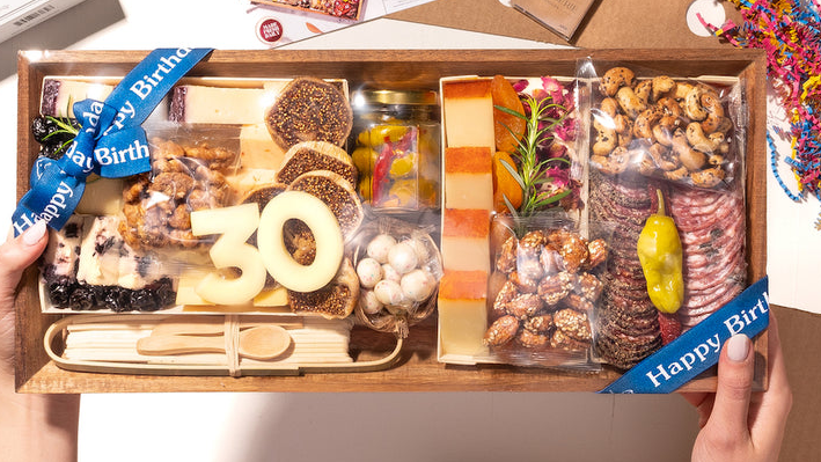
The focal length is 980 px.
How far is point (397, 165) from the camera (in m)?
0.58
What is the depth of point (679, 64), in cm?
57.6
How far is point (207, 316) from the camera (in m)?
0.58
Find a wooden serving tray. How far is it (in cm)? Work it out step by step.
Position in the image: (374, 343)
Opposite edges: (27, 273), (762, 152)
Size in the image = √((762 - 27)² + (273 - 152)²) = 745 px
Physical size ≈ 43.9 cm
Depth = focal length · physical size / size in the image = 980 · 43.9 / 745 = 57.7 cm
